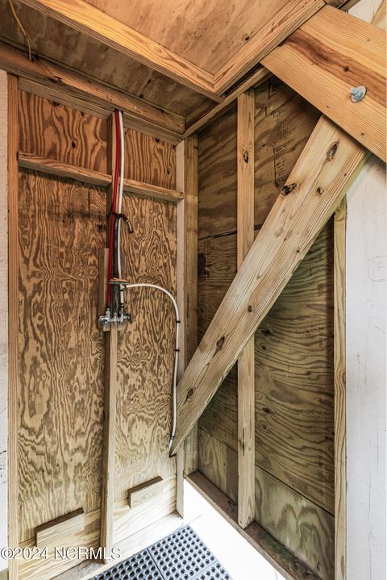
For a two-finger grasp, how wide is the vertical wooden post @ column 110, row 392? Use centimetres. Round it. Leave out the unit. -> 3
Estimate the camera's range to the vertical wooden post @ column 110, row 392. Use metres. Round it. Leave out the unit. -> 1.52
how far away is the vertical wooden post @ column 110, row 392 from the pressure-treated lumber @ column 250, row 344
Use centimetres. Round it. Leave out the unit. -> 73
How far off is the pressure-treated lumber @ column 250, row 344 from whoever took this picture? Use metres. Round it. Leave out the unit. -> 1.41
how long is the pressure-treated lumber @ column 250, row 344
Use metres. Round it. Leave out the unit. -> 1.99
